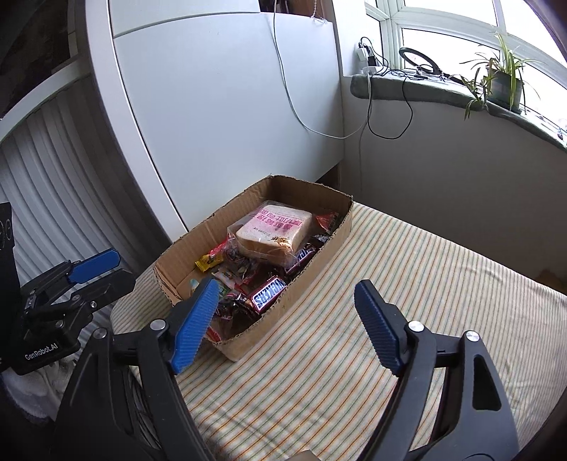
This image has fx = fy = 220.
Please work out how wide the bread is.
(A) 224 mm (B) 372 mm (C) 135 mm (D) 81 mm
D
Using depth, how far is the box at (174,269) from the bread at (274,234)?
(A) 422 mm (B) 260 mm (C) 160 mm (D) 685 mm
C
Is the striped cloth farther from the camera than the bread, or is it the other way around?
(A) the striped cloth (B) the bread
B
